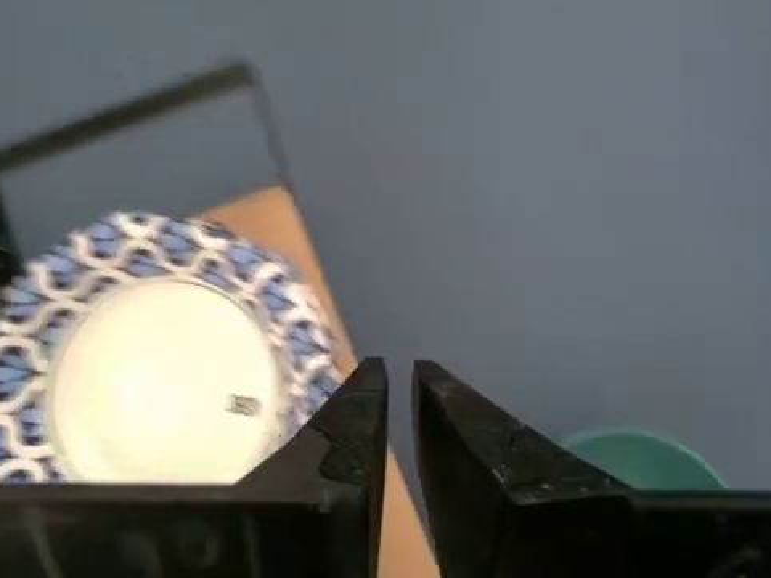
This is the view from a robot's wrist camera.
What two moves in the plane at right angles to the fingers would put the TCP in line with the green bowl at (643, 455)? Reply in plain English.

Slide 185 mm right and 167 mm down.

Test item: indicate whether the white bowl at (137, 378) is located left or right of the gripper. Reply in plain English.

Left, I think.

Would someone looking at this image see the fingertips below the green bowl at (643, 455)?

No.

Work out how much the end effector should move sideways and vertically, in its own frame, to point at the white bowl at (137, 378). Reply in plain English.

Shift 130 mm left and 90 mm down.

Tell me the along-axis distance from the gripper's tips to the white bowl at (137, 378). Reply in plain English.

156 mm.

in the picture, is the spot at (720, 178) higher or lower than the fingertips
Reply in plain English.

In the picture, the spot at (720, 178) appears higher than the fingertips.

